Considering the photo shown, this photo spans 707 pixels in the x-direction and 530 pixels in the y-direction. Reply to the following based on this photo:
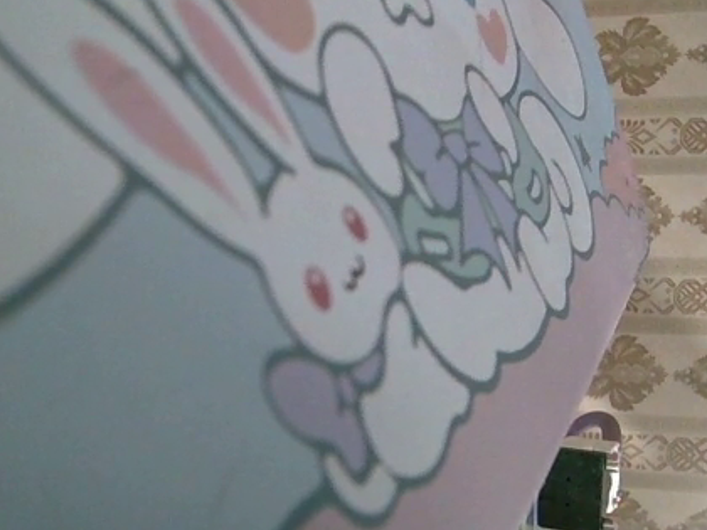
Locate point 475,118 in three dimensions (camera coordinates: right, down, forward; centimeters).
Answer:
(1.4, -1.7, 7.8)

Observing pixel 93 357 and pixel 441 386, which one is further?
pixel 441 386

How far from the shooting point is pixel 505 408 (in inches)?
2.73

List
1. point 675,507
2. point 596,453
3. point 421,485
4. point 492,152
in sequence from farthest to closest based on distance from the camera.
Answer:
point 675,507 > point 596,453 > point 492,152 > point 421,485

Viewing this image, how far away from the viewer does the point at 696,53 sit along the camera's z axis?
60.8 centimetres

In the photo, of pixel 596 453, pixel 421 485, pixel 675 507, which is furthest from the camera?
pixel 675 507

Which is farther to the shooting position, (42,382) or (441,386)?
(441,386)

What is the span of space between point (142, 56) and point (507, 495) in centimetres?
5.3

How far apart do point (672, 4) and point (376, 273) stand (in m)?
0.659

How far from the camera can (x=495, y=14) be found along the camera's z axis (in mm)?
84

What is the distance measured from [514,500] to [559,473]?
128 mm

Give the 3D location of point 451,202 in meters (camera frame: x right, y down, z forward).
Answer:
(0.010, -0.006, 0.070)

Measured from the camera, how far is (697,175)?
605 mm

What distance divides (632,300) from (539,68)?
0.566 m

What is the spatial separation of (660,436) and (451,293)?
2.015 feet

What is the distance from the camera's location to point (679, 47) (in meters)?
0.610

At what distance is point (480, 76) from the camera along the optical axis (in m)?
0.080

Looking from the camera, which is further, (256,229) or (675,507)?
(675,507)

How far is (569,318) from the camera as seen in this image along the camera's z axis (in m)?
0.086

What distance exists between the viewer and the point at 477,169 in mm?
76

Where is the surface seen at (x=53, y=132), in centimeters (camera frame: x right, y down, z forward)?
(-1.9, -0.8, 3.9)

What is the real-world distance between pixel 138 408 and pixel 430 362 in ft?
0.098

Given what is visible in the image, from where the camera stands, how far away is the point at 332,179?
57 mm
